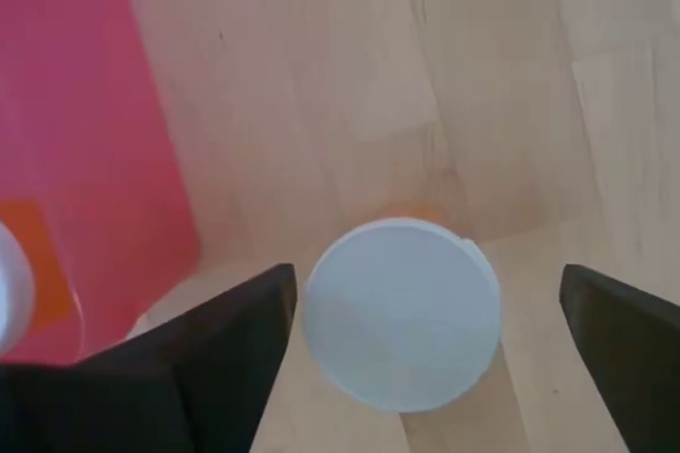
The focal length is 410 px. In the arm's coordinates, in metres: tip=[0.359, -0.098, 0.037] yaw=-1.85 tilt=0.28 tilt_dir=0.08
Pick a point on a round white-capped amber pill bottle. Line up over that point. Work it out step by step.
Round white-capped amber pill bottle: at (404, 313)
Going straight down, the gripper lands at: (427, 294)
Error right in the picture ≈ -0.004 m
Error up in the picture ≈ 0.001 m
Picture right, in the arm's axes = (cos(yaw), sin(yaw)) = (cos(-1.85), sin(-1.85)) = (-0.276, -0.961)
Picture up, in the arm's axes = (-sin(yaw), cos(yaw)) = (0.961, -0.276)
Move = error right * picture right + error up * picture up = -0.004 * (-0.276, -0.961) + 0.001 * (0.961, -0.276) = (0.002, 0.004) m
Target = tip + move = (0.359, -0.098) + (0.002, 0.004) = (0.361, -0.094) m
Distance to move = sqrt(0.002^2 + 0.004^2) = 0.004 m
Lined up before moving (within 0.02 m)? 0.004 < 0.02, so yes
